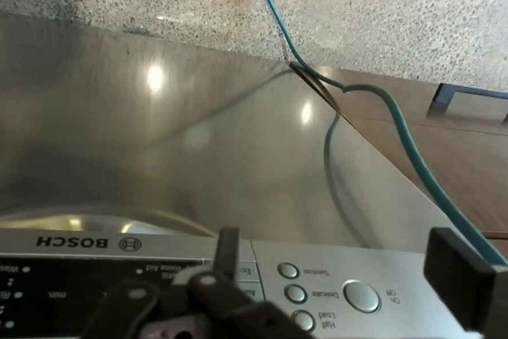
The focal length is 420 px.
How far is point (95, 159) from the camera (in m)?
0.342
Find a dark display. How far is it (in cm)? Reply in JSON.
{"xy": [0, 298], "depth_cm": 18.5}
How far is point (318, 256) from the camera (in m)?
0.255
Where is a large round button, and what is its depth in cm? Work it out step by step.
Pixel: (362, 297)
Opposite edges: (348, 283), (375, 310)
Size in pixels = sqrt((375 - 348)^2 + (310 - 283)^2) = 38 px
Real size ≈ 2.1 cm
Distance from the camera = focal length * real size / size in pixels = 420 * 2.1 / 38 = 23.2 cm
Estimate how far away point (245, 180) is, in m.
0.365
